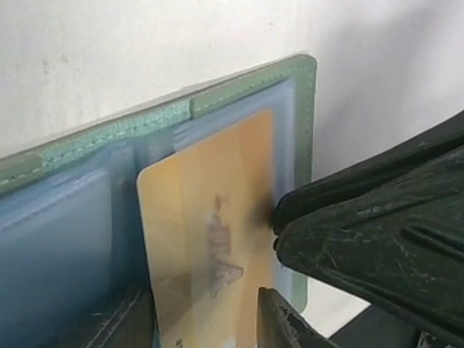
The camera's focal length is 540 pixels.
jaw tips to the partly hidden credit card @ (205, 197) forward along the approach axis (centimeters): 2.4
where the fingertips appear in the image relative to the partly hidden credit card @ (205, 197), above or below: below
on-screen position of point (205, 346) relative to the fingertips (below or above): below
